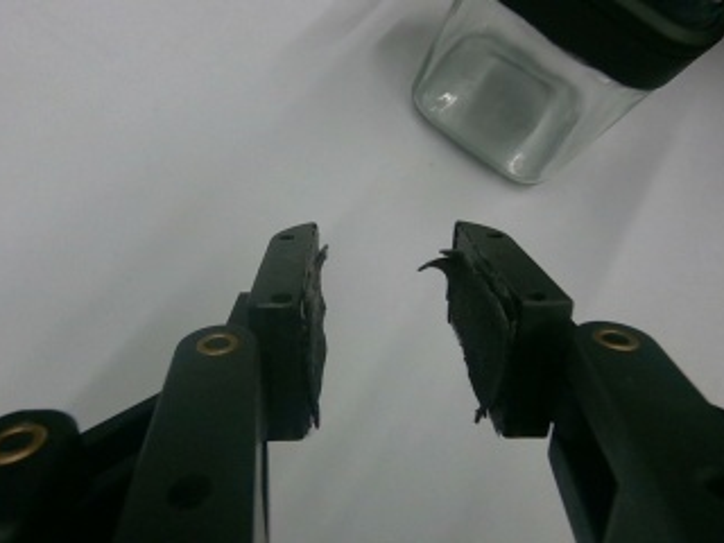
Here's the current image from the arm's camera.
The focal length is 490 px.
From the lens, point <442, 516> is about 6in away.
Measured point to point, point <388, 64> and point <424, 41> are 1in apart.
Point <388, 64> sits 9in from the camera.
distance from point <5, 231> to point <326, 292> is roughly 4in
